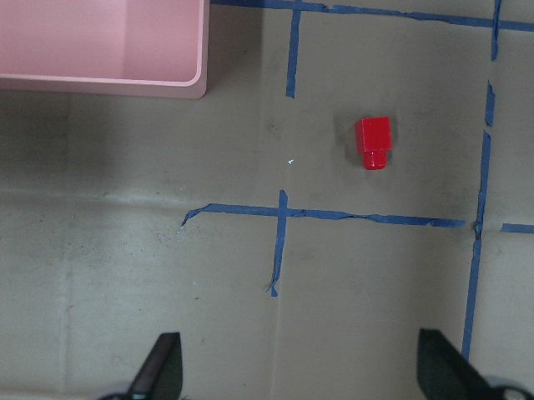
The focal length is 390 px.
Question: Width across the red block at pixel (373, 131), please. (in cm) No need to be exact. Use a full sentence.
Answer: The physical width of the red block at pixel (373, 131) comes out to 4 cm.

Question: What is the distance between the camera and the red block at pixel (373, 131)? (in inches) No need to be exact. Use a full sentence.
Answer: Looking through the camera, the red block at pixel (373, 131) is about 17 in away.

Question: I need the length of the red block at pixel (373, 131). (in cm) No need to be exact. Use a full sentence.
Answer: End to end, the red block at pixel (373, 131) spans about 6 cm.

